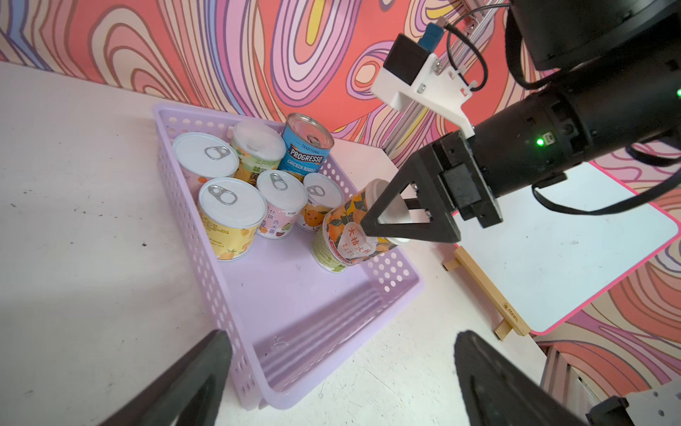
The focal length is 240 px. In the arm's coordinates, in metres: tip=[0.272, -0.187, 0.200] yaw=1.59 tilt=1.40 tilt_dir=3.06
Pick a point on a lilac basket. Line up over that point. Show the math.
Lilac basket: at (299, 315)
Spot straight below the gripper: below the picture
Error right in the picture: about 0.045 m
Error up in the picture: about 0.112 m
Picture right, in the arm's axes = (cos(yaw), sin(yaw)) = (cos(1.59), sin(1.59)) = (-0.019, 1.000)
Picture up, in the arm's axes = (-sin(yaw), cos(yaw)) = (-1.000, -0.019)
Move = error right * picture right + error up * picture up = 0.045 * (-0.019, 1.000) + 0.112 * (-1.000, -0.019) = (-0.113, 0.043) m
Target = tip + move = (0.272, -0.187) + (-0.113, 0.043) = (0.159, -0.144) m
Distance to move = sqrt((-0.113)^2 + 0.043^2) = 0.121 m
Lined up before moving (within 0.02 m)? 0.121 >= 0.02, so no
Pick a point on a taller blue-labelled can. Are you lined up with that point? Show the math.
Taller blue-labelled can: at (308, 139)
Spot straight below the gripper: below the picture
Error right in the picture: about -0.019 m
Error up in the picture: about 0.310 m
Picture right, in the arm's axes = (cos(yaw), sin(yaw)) = (cos(1.59), sin(1.59)) = (-0.019, 1.000)
Picture up, in the arm's axes = (-sin(yaw), cos(yaw)) = (-1.000, -0.019)
Move = error right * picture right + error up * picture up = -0.019 * (-0.019, 1.000) + 0.310 * (-1.000, -0.019) = (-0.310, -0.025) m
Target = tip + move = (0.272, -0.187) + (-0.310, -0.025) = (-0.038, -0.212) m
Distance to move = sqrt((-0.310)^2 + (-0.025)^2) = 0.311 m
Lined up (within 0.02 m)? 0.311 >= 0.02, so no
